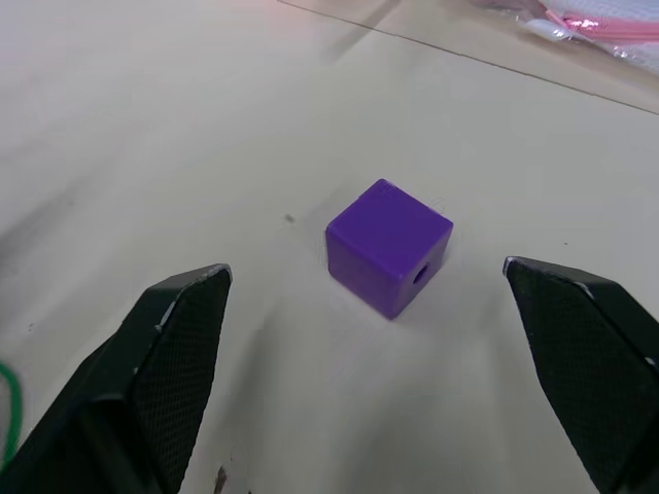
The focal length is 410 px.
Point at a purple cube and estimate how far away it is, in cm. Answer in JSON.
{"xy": [388, 247], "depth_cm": 11.8}
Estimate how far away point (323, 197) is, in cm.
16.6
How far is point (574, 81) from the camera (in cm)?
20.2
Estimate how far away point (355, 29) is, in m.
0.246
